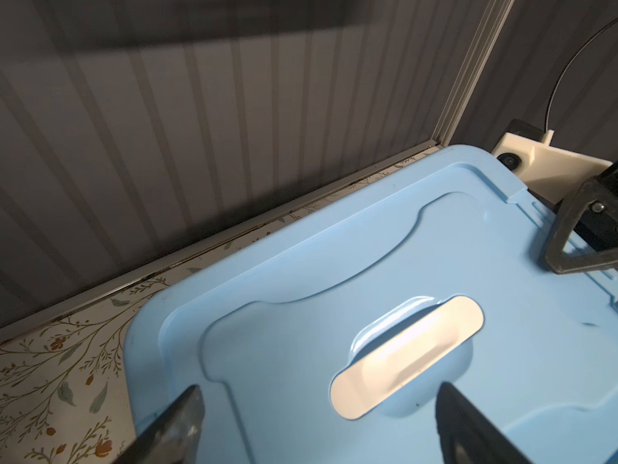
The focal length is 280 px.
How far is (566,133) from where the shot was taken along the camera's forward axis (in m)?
0.581

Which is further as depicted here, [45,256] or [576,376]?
[45,256]

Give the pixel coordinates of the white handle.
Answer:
(407, 357)

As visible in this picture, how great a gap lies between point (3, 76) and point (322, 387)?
366 millimetres

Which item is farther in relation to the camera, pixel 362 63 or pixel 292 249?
pixel 362 63

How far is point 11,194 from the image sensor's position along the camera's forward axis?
317 mm

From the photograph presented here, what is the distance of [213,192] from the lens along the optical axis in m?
0.475

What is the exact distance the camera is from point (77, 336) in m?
0.376

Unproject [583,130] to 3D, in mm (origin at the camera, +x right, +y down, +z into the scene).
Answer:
(563, -195, 557)

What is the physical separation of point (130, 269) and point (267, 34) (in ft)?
1.285

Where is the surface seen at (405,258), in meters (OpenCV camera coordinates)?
(0.072, 0.018, 0.205)

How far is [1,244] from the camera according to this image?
339 millimetres

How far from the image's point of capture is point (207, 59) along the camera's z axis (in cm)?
34.8

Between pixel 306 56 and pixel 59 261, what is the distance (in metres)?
0.439

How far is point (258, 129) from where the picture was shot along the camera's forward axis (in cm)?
45.1

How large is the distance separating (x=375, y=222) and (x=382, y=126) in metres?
0.484

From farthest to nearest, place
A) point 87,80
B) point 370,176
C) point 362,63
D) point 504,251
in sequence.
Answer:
point 370,176 → point 362,63 → point 87,80 → point 504,251

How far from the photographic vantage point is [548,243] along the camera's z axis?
20.0cm
